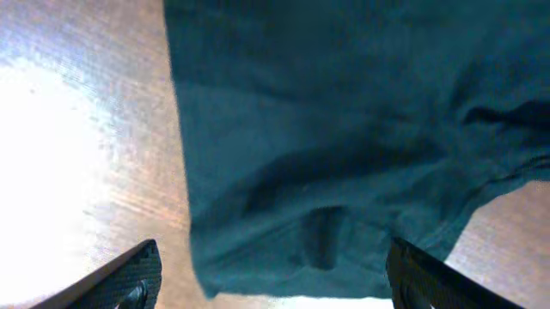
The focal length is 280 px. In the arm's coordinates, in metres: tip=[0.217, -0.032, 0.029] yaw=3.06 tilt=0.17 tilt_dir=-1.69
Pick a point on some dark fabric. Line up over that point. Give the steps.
Dark fabric: pixel (363, 104)
Spot straight below the gripper: (273, 201)
Offset right in the picture ≈ 0.039 m
Offset up in the picture ≈ 0.046 m
Picture right, in the arm's axes = (cos(yaw), sin(yaw)) = (cos(3.06), sin(3.06)) = (-0.997, 0.082)
Picture up, in the arm's axes = (-sin(yaw), cos(yaw)) = (-0.082, -0.997)
Move = offset right × picture right + offset up × picture up = 0.039 × (-0.997, 0.082) + 0.046 × (-0.082, -0.997) = (-0.043, -0.043) m
New position = tip + move = (0.217, -0.032) + (-0.043, -0.043) = (0.174, -0.075) m
Length of the move = √((-0.043)² + (-0.043)²) = 0.061 m
Already lined up (within 0.02 m)? 0.061 ≥ 0.02, so no
